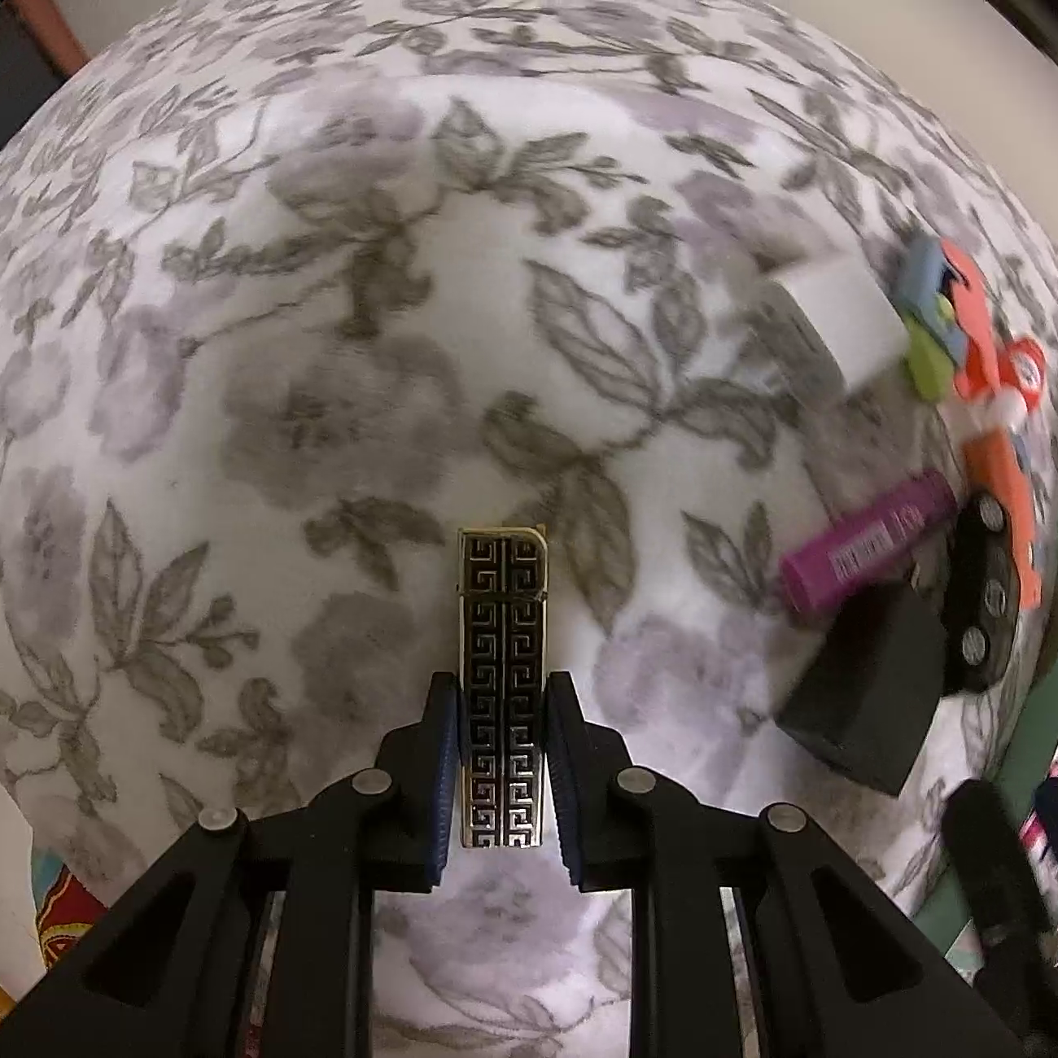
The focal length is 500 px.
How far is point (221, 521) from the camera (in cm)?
13.4
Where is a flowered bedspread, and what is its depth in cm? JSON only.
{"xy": [270, 424], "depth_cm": 13.5}
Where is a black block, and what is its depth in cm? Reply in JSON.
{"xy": [863, 692], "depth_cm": 10.0}
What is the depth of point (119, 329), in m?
0.138
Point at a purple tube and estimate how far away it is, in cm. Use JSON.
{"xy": [872, 540], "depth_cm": 12.1}
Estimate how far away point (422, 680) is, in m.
0.131
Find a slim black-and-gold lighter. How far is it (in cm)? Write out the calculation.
Position in the image: (501, 692)
Edges: (461, 687), (544, 687)
Size in pixels = 544 - 461 = 83 px
True size ≈ 1.9 cm
Depth = focal length · true size / size in pixels = 500 · 1.9 / 83 = 11.4 cm
